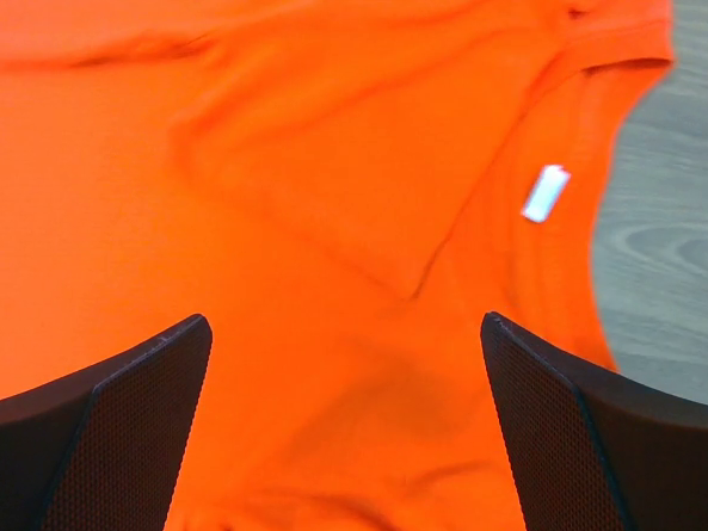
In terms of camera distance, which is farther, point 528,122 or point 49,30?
point 49,30

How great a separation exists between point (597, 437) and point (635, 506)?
0.012 meters

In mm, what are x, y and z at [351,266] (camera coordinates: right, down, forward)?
(-1, 1, 246)

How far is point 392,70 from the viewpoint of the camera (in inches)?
9.56

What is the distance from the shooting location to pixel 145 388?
0.348 feet

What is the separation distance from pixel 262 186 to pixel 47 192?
12.1 centimetres

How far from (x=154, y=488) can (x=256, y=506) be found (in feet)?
0.503

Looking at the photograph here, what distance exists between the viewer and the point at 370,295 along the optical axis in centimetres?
24.5

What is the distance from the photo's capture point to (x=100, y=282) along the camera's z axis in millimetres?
255

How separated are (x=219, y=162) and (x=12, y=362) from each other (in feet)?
0.522

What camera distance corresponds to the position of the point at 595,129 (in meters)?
0.238

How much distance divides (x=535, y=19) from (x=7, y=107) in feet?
0.953

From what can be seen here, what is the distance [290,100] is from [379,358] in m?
0.143

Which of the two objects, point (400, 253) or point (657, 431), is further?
point (400, 253)

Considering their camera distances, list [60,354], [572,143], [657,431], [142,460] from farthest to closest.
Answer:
[60,354] > [572,143] > [142,460] > [657,431]

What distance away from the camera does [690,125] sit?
0.238 meters

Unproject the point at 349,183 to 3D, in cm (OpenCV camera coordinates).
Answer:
(-0.2, -4.3, 24.6)

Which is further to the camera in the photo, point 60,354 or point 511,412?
point 60,354

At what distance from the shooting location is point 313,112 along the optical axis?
247mm

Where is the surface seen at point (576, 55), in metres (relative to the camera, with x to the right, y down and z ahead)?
(0.113, -0.107, 0.235)

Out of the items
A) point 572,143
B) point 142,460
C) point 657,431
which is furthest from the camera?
point 572,143

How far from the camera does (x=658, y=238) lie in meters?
0.238

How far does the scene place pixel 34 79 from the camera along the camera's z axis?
0.856 feet
